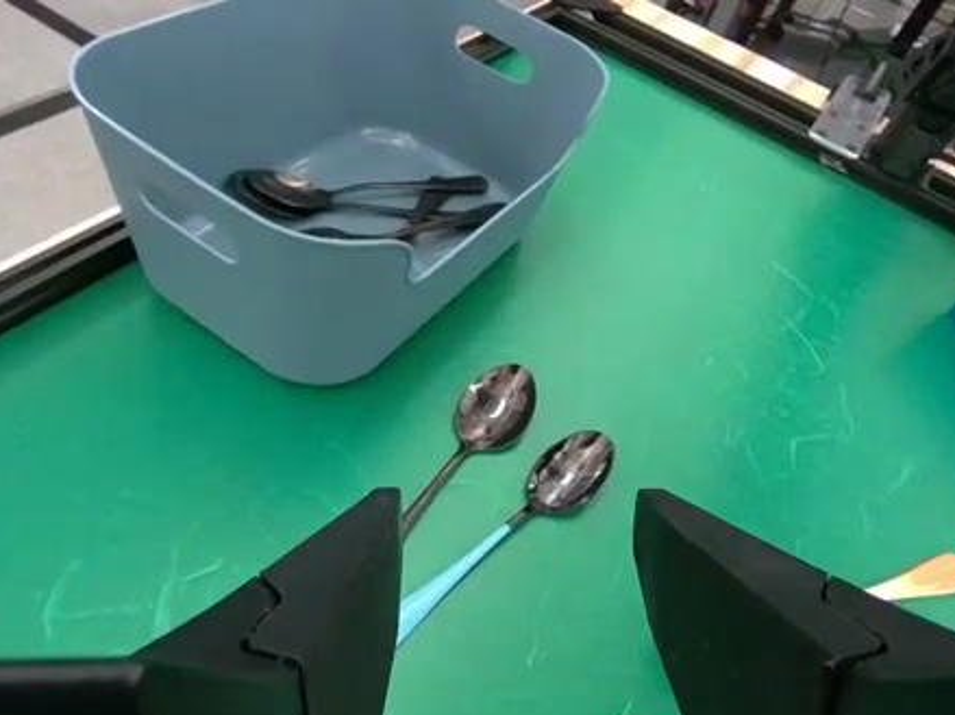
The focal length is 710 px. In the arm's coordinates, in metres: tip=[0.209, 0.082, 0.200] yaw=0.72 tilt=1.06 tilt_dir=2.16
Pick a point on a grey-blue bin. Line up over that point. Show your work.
Grey-blue bin: at (325, 88)
Spot straight below the gripper: below the image
Offset right in the image: about -0.067 m
Offset up in the image: about 0.400 m
Image right, in the arm's axes = (cos(yaw), sin(yaw)) = (cos(0.72), sin(0.72)) = (0.752, 0.659)
Image up, in the arm's axes = (-sin(yaw), cos(yaw)) = (-0.659, 0.752)
Move = offset right * image right + offset up * image up = -0.067 * (0.752, 0.659) + 0.400 * (-0.659, 0.752) = (-0.314, 0.257) m
New position = tip + move = (0.209, 0.082) + (-0.314, 0.257) = (-0.105, 0.339) m
Length of the move = sqrt((-0.314)^2 + 0.257^2) = 0.406 m
Lined up to begin with (within 0.02 m)? 0.406 >= 0.02, so no
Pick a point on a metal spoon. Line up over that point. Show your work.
Metal spoon: at (571, 468)
Spot straight below the gripper: below the image
Offset right in the image: about 0.092 m
Offset up in the image: about 0.149 m
Image right, in the arm's axes = (cos(yaw), sin(yaw)) = (cos(0.72), sin(0.72)) = (0.752, 0.659)
Image up, in the arm's axes = (-sin(yaw), cos(yaw)) = (-0.659, 0.752)
Move = offset right * image right + offset up * image up = 0.092 * (0.752, 0.659) + 0.149 * (-0.659, 0.752) = (-0.029, 0.173) m
New position = tip + move = (0.209, 0.082) + (-0.029, 0.173) = (0.180, 0.255) m
Length of the move = sqrt((-0.029)^2 + 0.173^2) = 0.175 m
Lined up to begin with (within 0.02 m)? 0.175 >= 0.02, so no
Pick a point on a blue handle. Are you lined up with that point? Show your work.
Blue handle: at (420, 600)
Spot straight below the gripper: below the image
Offset right in the image: about 0.018 m
Offset up in the image: about 0.076 m
Image right, in the arm's axes = (cos(yaw), sin(yaw)) = (cos(0.72), sin(0.72)) = (0.752, 0.659)
Image up, in the arm's axes = (-sin(yaw), cos(yaw)) = (-0.659, 0.752)
Move = offset right * image right + offset up * image up = 0.018 * (0.752, 0.659) + 0.076 * (-0.659, 0.752) = (-0.037, 0.069) m
New position = tip + move = (0.209, 0.082) + (-0.037, 0.069) = (0.172, 0.151) m
Length of the move = sqrt((-0.037)^2 + 0.069^2) = 0.078 m
Lined up (within 0.02 m)? 0.078 >= 0.02, so no
